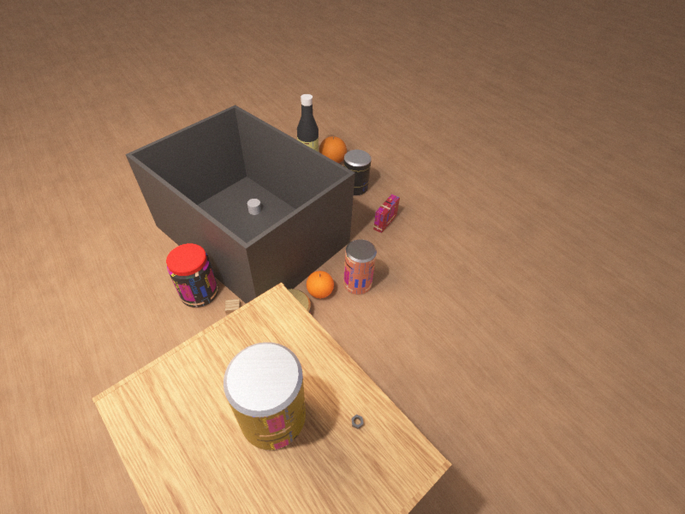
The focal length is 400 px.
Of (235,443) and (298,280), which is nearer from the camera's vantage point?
(235,443)

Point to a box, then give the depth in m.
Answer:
[386, 213], 1.013 m

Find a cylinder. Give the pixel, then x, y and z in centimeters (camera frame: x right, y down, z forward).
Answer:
(254, 206), at (-23.1, -13.2, 105.6)

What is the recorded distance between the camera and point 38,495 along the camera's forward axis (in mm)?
641

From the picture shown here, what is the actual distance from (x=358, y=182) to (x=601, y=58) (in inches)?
60.43

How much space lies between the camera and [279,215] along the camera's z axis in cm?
107.8

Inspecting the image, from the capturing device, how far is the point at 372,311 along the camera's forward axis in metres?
0.894

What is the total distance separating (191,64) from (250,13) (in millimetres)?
619

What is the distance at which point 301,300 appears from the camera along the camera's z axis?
864mm

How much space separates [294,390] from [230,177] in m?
0.882

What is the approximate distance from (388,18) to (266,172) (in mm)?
1464

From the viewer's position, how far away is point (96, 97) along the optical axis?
144.3 cm

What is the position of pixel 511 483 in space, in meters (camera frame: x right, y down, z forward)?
(0.286, 0.383, 0.680)

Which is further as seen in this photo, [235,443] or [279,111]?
[279,111]

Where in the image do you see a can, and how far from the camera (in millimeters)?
(266,394), 365 millimeters

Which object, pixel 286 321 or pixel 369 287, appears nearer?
pixel 286 321

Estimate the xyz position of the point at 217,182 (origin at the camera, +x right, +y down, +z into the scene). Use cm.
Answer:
(-34.3, -20.4, 110.7)

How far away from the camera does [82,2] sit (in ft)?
6.700

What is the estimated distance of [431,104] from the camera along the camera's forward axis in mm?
1508

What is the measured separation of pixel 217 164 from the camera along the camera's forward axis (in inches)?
42.18
